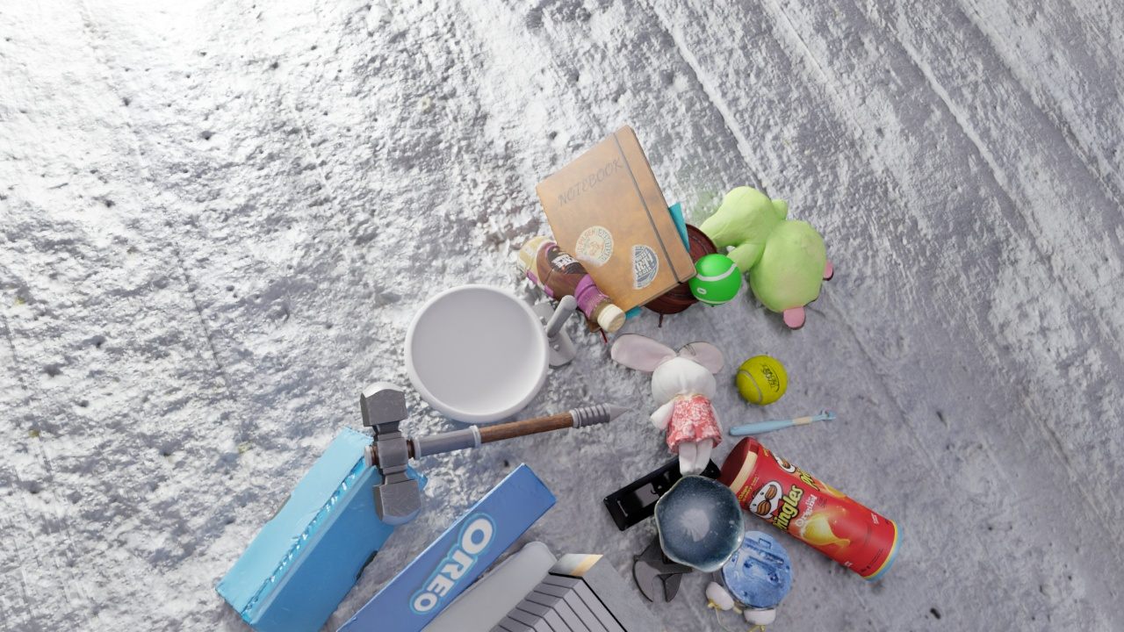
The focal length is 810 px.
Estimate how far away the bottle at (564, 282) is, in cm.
104.1
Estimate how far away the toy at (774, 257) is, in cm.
112.5
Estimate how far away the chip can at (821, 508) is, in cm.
100.0
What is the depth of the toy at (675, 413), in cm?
101.4
